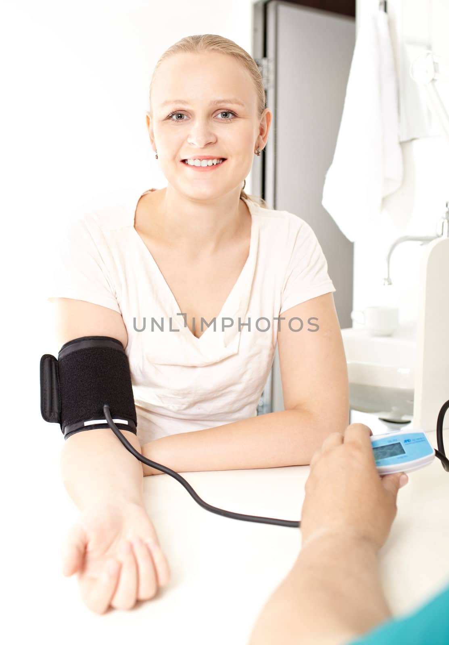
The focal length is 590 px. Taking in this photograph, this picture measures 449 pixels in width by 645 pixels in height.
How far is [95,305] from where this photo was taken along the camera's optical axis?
2.95 ft

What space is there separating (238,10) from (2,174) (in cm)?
130

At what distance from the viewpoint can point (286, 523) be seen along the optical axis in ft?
1.96

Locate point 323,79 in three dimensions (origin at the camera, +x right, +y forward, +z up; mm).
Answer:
(450, 2658, 1102)

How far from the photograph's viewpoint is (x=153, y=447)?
0.79 meters

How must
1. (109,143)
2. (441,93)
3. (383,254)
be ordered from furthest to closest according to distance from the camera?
1. (109,143)
2. (383,254)
3. (441,93)

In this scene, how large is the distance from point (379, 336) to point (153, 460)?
118 cm

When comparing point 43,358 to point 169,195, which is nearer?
point 43,358

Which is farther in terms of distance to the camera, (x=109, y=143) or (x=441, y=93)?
(x=109, y=143)

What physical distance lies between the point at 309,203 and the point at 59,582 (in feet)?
7.85

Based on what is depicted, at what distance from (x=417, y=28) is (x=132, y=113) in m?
1.17

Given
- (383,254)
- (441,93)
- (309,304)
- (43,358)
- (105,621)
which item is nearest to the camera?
(105,621)

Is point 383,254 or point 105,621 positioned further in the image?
point 383,254

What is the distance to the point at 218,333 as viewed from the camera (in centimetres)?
98

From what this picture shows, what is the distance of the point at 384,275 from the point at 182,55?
1.29m

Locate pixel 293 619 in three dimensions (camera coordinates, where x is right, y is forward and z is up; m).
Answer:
(0.04, 0.37, -0.19)

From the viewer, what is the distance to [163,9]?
2488mm

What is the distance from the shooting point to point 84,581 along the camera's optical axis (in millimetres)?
468

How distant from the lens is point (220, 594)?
1.58 feet

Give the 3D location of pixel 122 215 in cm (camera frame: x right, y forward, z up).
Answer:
(-18, 102, 18)

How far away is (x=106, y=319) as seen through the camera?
91 cm

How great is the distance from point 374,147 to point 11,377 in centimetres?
160

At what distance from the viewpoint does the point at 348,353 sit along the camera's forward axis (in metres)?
1.74
